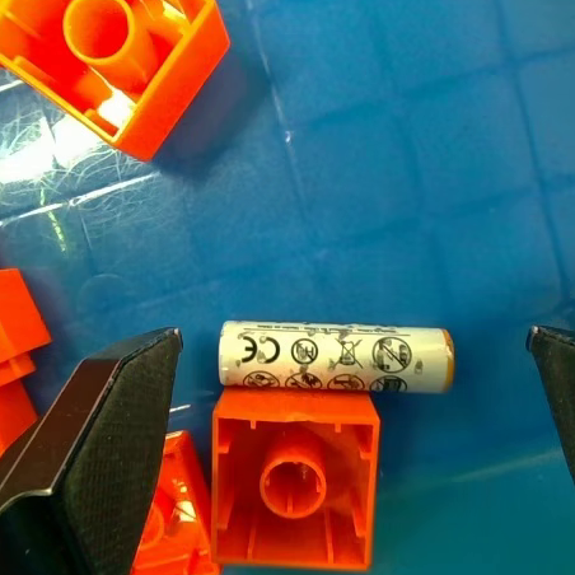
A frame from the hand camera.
Could you check if the blue bin near column 464, row 164 is to the left or right of the battery in this image? Answer: right
Hey, quick question: would the battery be too wide for the gripper if the fingers open to 2.4 centimetres? Answer: No
in the picture, is the battery down or up relative to the blue bin near column 464, row 164? Answer: down
